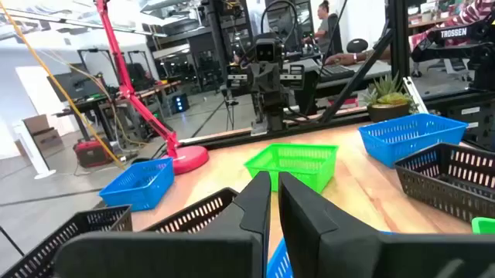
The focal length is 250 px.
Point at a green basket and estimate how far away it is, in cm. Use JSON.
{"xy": [303, 159], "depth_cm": 51.4}
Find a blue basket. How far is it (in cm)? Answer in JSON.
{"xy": [444, 130], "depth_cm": 43.4}
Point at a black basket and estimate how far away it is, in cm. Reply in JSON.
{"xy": [445, 174], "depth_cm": 39.8}
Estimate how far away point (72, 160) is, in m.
3.972
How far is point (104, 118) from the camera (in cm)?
376.7
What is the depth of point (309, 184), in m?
0.411
